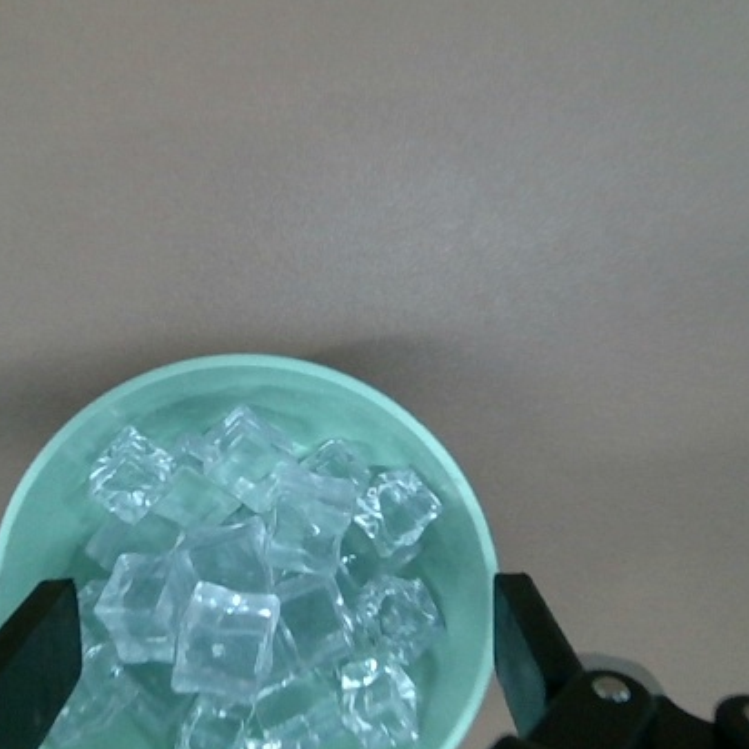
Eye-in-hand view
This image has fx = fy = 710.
- Is it true that the ice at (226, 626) is anywhere but the left half of the image?
A) no B) yes
- A
- Which side of the ice do I nudge, right or left, so it ends up farther from the middle of the image?
A) right B) left
- A
